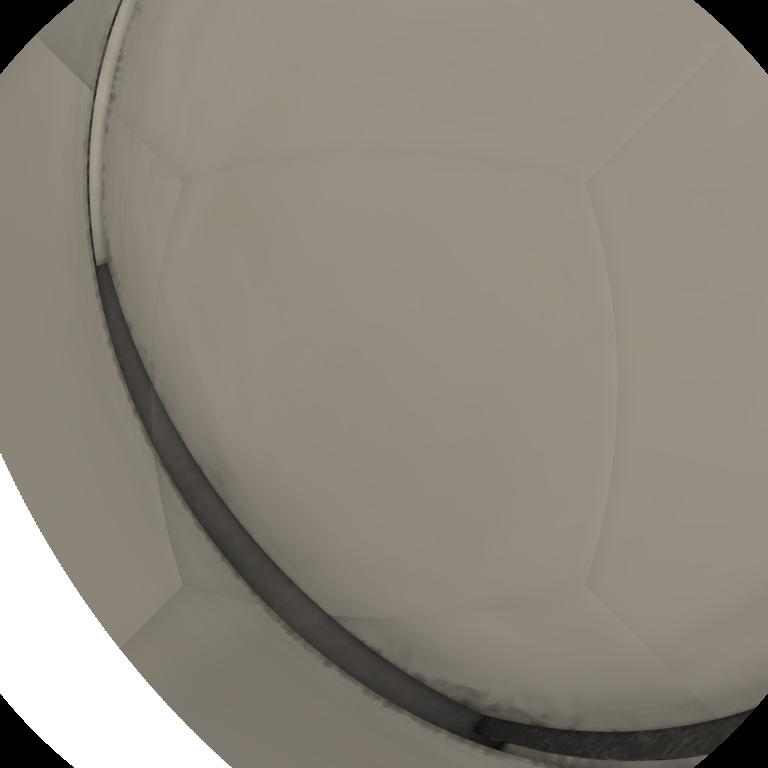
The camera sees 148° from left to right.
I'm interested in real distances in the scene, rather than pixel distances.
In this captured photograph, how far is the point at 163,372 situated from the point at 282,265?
736 millimetres

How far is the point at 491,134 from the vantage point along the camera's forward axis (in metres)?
0.07

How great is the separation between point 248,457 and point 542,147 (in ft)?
1.46

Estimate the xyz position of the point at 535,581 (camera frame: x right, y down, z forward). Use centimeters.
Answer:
(10.1, 13.1, 14.9)

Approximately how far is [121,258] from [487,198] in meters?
1.26

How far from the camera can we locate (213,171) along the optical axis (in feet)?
0.59

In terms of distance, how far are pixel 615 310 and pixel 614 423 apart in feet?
0.14

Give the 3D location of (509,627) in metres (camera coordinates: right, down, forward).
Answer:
(0.114, 0.222, 0.190)

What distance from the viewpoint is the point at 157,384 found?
0.89m

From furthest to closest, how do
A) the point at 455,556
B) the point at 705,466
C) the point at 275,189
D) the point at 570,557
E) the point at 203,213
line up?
1. the point at 203,213
2. the point at 455,556
3. the point at 275,189
4. the point at 570,557
5. the point at 705,466

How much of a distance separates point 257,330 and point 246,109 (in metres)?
0.18

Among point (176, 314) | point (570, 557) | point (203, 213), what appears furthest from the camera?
point (176, 314)

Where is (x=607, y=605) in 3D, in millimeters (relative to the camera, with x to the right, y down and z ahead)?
(148, 147, 117)

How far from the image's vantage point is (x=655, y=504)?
0.09 metres

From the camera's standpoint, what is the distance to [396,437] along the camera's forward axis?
171mm

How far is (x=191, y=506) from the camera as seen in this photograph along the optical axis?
0.81 metres

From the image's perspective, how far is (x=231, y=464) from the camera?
0.49 metres

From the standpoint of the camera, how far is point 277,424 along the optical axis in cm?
26.9

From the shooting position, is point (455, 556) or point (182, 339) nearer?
point (455, 556)

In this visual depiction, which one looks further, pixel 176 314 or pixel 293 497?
pixel 176 314

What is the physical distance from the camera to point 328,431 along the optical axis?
21.5 cm

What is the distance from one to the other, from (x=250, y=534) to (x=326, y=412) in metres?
0.87

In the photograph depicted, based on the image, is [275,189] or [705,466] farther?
[275,189]
